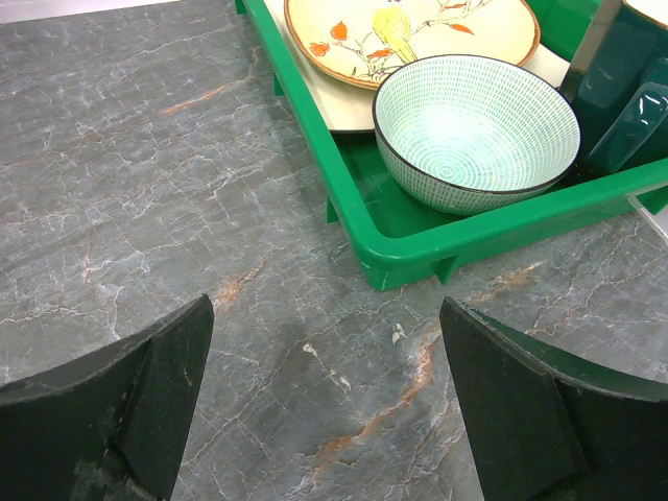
<question>In reach or out of reach: with a 10 cm straight-line reach from the fingertips, is the painted plate located at x=407, y=31 within reach? Write 1 for yes and 0 for no.</question>
<answer>0</answer>
<question>On which side of the gripper does the patterned bowl located at x=475, y=125 appear in the picture, right or left?</question>
<answer>right</answer>
<question>On screen, must the painted plate located at x=407, y=31 move down or up to reach the patterned bowl located at x=475, y=125?</question>
<answer>down</answer>
<question>If the gripper were moved 30 cm forward, would its fingertips stop short of the patterned bowl located at x=475, y=125? Write 1 for yes and 0 for no.</question>
<answer>0</answer>
